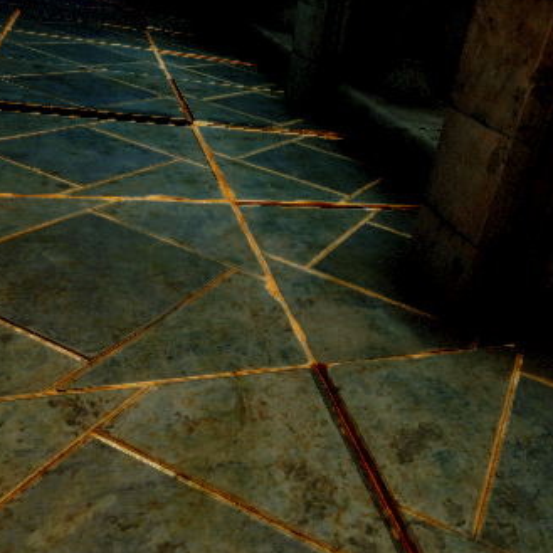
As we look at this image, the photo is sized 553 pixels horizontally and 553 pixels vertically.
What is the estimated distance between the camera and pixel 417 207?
8.51 ft

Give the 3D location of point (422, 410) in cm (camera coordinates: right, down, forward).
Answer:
(37, 34, 130)

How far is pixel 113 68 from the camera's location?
417 centimetres

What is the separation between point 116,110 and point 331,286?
1.96 metres

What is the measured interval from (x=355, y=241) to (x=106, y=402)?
49.0 inches

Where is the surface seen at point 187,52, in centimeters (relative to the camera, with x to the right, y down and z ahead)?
(-76, -202, 521)

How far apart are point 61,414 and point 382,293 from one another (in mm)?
1059

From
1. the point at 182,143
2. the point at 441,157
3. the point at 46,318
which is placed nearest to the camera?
the point at 46,318

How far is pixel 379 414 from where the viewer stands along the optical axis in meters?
1.27

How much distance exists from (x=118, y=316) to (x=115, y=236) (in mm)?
484

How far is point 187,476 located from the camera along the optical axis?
1075mm

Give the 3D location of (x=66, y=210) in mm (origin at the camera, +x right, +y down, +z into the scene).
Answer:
(-718, -224, 2065)

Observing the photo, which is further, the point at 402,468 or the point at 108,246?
the point at 108,246

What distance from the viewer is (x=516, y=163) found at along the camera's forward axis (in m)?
1.40

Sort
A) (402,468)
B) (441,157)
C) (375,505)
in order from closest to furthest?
(375,505)
(402,468)
(441,157)

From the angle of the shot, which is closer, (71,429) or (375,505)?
(375,505)

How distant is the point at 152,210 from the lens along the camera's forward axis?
84.9 inches

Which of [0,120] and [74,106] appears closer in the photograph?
[0,120]

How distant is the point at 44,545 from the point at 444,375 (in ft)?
3.24

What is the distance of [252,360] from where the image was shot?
1431mm

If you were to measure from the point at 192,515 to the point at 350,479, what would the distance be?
1.04ft

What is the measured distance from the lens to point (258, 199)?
94.5 inches

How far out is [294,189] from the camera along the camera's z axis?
2.57m
